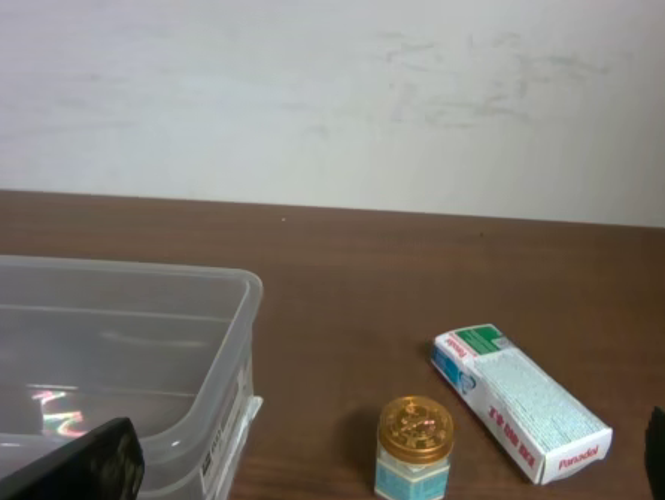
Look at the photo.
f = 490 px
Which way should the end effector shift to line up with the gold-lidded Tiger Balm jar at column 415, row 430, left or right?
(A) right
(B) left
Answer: A
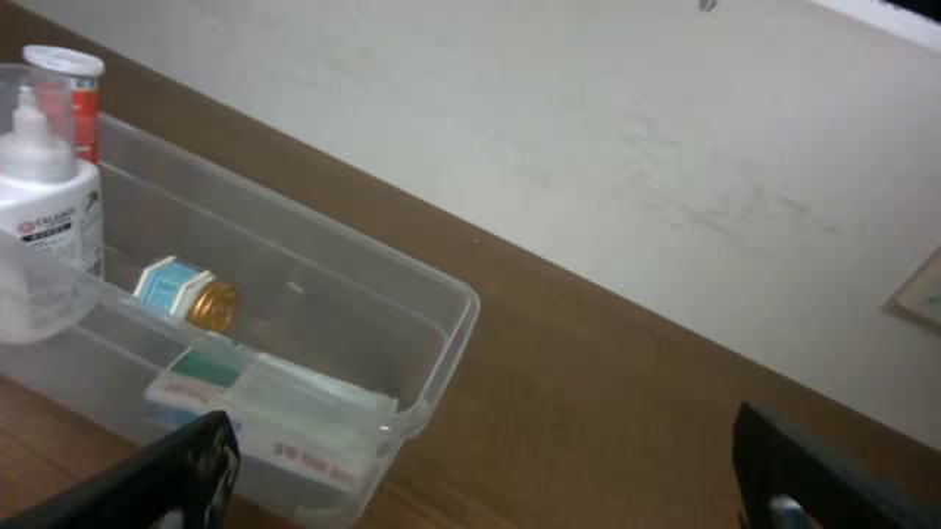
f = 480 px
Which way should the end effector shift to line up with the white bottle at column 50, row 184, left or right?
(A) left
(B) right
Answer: A
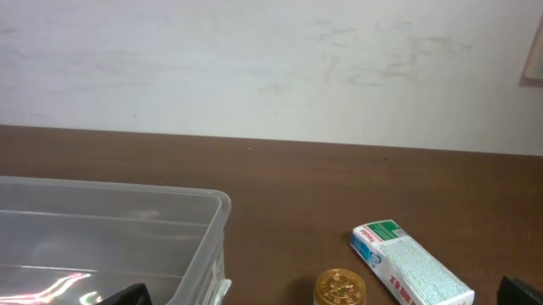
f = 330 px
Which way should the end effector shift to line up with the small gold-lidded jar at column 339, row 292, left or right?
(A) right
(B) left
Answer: A
